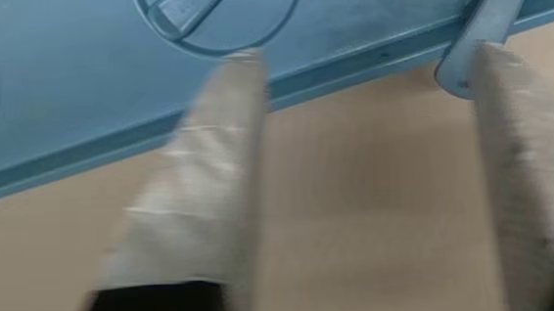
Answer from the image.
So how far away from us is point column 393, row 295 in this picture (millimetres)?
315
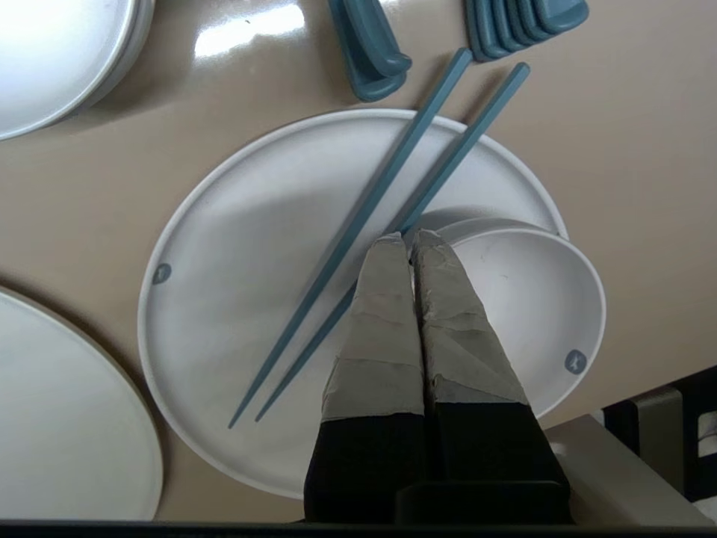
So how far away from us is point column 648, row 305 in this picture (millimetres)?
352
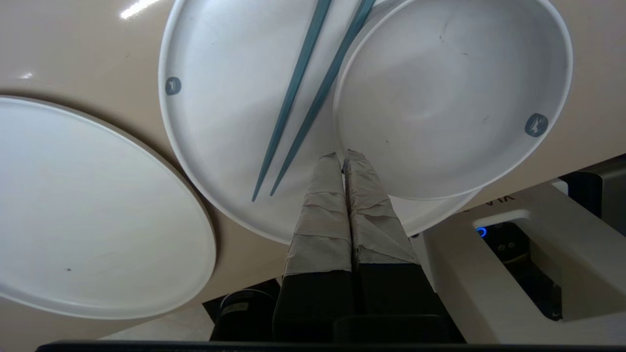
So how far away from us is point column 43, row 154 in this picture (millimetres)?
238
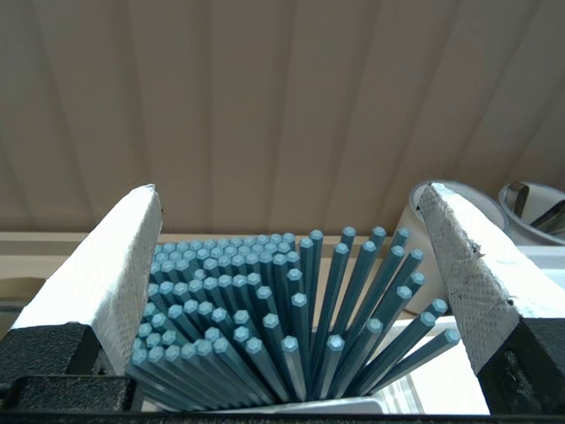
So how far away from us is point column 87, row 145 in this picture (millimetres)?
419
